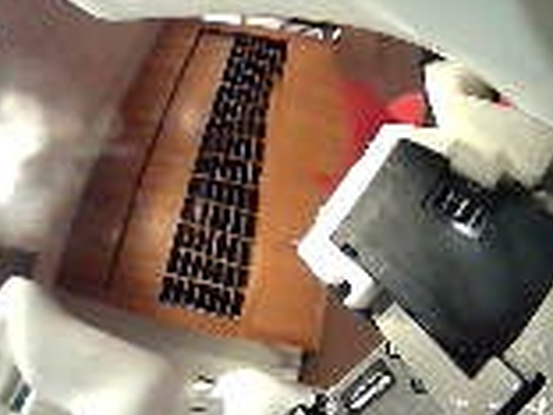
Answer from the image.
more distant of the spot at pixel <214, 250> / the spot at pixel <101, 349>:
The spot at pixel <214, 250>.
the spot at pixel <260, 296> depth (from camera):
8 feet.
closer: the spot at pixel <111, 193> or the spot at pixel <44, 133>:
The spot at pixel <44, 133>.
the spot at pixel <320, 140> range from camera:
10 feet.
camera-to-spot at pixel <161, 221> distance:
9 feet.
